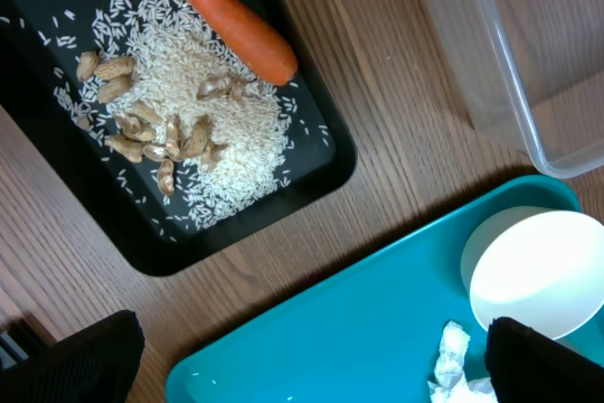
[request] Distance, please: fingertips to the black tray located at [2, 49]. Report lengths in cm. Answer in a sentence.
[reply] Measured from the fingertips, the black tray is 29.1 centimetres away.
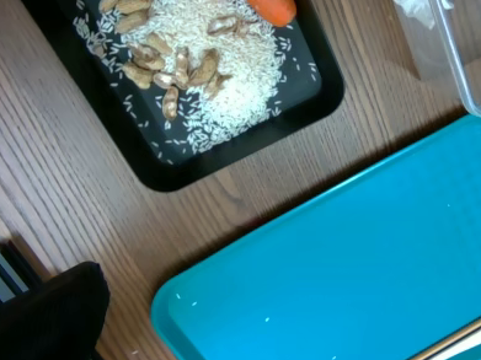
[request] Distance, please: fingertips to the teal tray located at [349, 284]. Report lengths in cm. Answer in a sentence.
[reply] Measured from the fingertips, the teal tray located at [349, 284] is 36.1 centimetres away.
